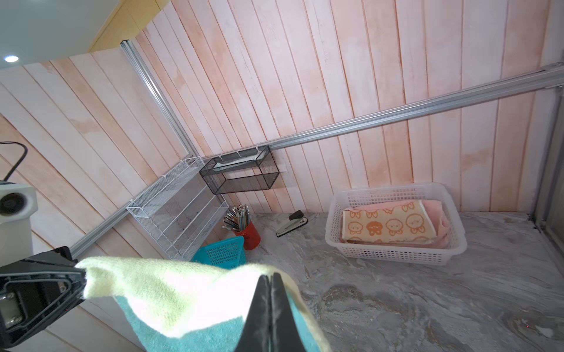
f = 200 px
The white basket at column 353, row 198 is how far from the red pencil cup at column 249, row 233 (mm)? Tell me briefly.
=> Just about 465 millimetres.
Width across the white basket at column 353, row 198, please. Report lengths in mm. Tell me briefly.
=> Looks like 249 millimetres.
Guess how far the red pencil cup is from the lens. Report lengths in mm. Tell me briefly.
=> 881 millimetres or so.
